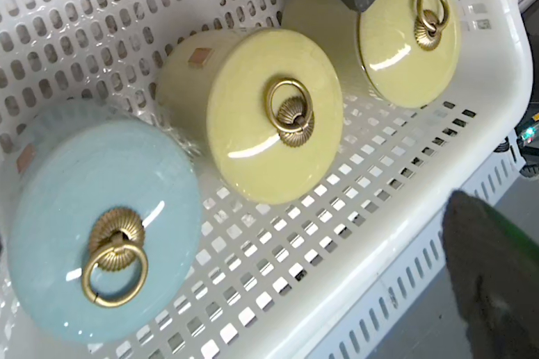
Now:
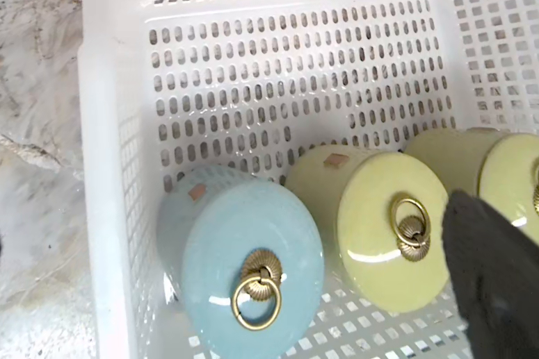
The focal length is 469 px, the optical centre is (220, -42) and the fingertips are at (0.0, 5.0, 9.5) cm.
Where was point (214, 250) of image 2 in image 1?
[48, 233]
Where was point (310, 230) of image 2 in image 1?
[173, 158]
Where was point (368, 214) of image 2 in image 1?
[241, 109]
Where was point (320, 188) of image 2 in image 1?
[188, 92]
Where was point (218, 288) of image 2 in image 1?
[63, 276]
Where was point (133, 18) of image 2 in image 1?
out of view
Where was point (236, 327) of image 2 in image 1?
[91, 309]
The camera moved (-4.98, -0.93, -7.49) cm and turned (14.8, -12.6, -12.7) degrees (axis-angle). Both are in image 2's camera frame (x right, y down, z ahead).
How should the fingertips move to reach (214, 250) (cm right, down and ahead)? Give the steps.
In image 1: (48, 233)
Lens distortion: small
Corrected for the turn = (48, 233) rotated by (-14.8, 12.6, 12.7) degrees = (60, 354)
Disparity in x = 60 - 214 = -154 px
Pixels from centre = 60 - 220 = -160 px
Depth = (focal length * move right - pixels from centre * move ahead) / disparity = (469 * (-4.98) - (-160) * (-7.49)) / (-154) = (-2335.62 - 1198.4) / (-154) = -3534.02 / (-154) = 22.9 cm
Right of the camera: about -0.3 cm
Down from the camera: about 13.3 cm
From the fingertips = (right, down, depth) - fingertips = (-0.3, 13.3, 22.9) - (0.0, 5.0, 9.5) = (-0.3, 8.3, 13.4) cm
Between the fingers? no
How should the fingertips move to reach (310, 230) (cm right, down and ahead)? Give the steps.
In image 1: (173, 158)
Lens distortion: small
Corrected for the turn = (173, 158) rotated by (-14.8, 12.6, 12.7) degrees = (213, 313)
Disparity in x = 213 - 310 = -97 px
Pixels from centre = 213 - 220 = -7 px
Depth = (focal length * move right - pixels from centre * move ahead) / disparity = (469 * (-4.98) - (-7) * (-7.49)) / (-97) = (-2335.62 - 52.43) / (-97) = -2388.05 / (-97) = 24.6 cm
Right of the camera: about 4.7 cm
Down from the camera: about 13.4 cm
From the fingertips = (right, down, depth) - fingertips = (4.7, 13.4, 24.6) - (0.0, 5.0, 9.5) = (4.7, 8.4, 15.1) cm
Between the fingers? no
